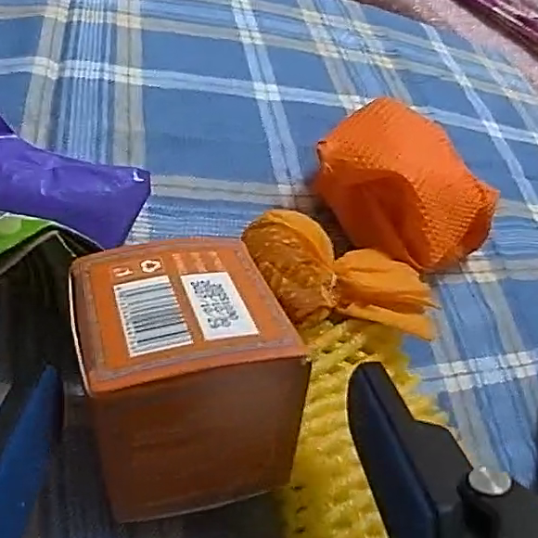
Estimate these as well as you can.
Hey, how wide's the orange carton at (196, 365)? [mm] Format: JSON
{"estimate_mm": 42}

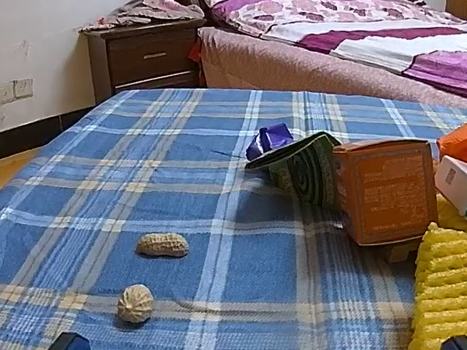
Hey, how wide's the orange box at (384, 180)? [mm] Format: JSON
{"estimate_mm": 50}

